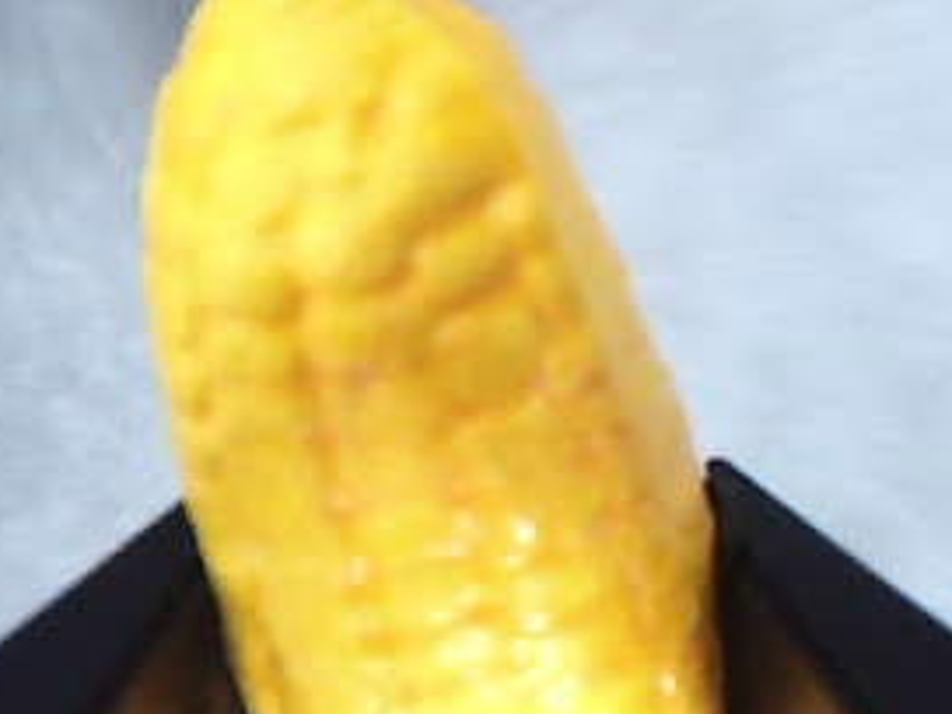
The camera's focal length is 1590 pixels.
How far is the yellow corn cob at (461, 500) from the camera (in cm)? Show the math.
True span ≈ 3.4 cm
Edge pixels: (211, 563), (687, 445)
Span in pixels = sqrt((687 - 211)^2 + (563 - 445)^2) = 490 px
Depth = focal length * true span / span in pixels = 1590 * 3.4 / 490 = 11.0 cm
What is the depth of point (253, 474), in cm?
10.2
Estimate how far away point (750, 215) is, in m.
0.223
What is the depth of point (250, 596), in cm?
10.6
